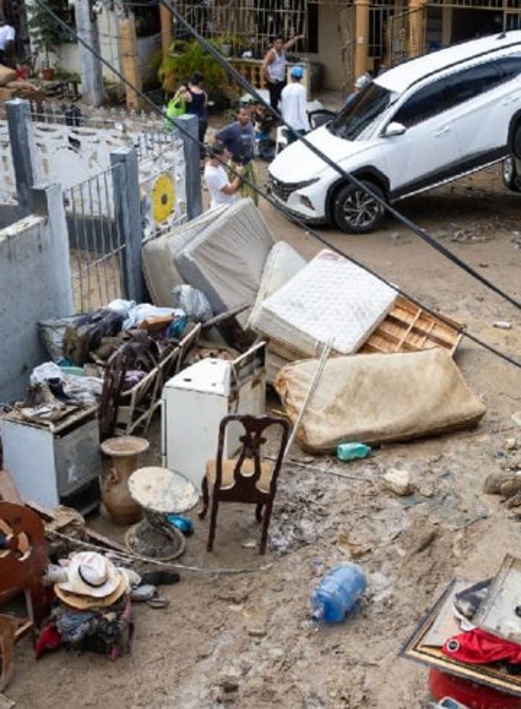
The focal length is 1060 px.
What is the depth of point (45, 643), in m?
6.75
